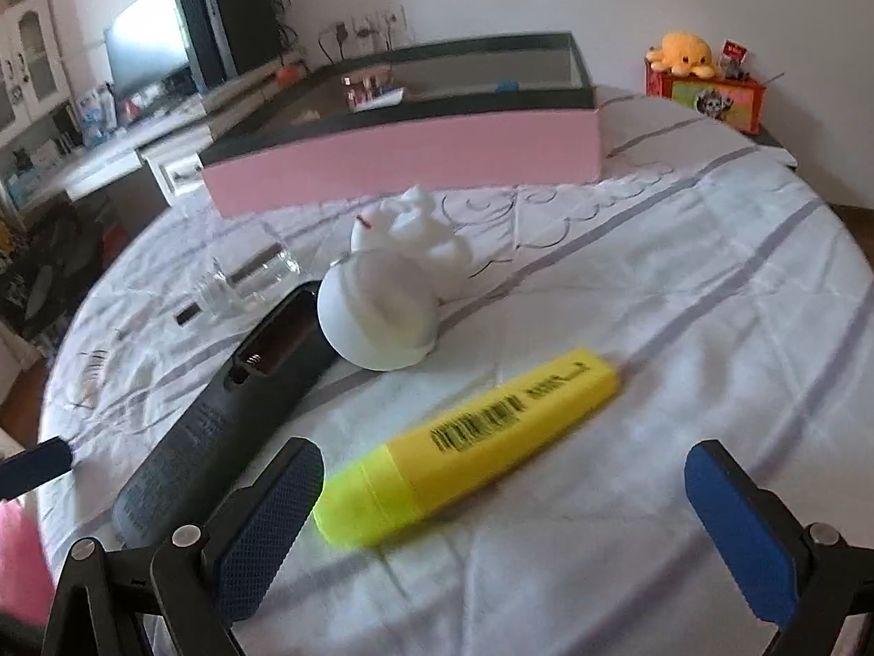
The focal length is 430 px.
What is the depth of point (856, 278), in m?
0.162
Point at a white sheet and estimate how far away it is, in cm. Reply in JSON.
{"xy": [570, 608], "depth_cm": 9.1}
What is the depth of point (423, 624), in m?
0.091
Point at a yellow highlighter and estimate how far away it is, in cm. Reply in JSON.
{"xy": [413, 475], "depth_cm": 11.2}
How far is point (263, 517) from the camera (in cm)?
7.4
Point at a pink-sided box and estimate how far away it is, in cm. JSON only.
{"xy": [499, 110], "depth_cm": 21.7}
